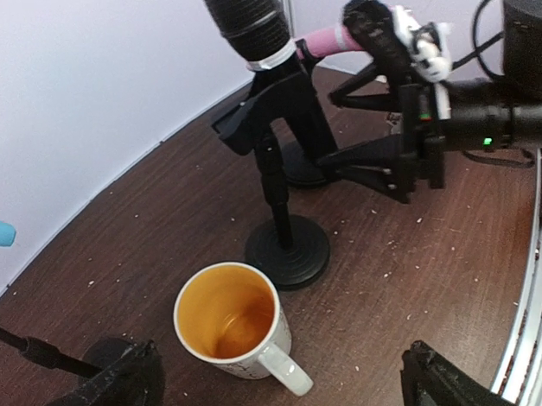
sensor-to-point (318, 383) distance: 27 cm.
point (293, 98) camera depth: 21 cm.
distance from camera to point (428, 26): 14 cm.
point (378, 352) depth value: 28 cm.
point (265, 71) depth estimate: 19 cm.
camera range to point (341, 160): 22 cm.
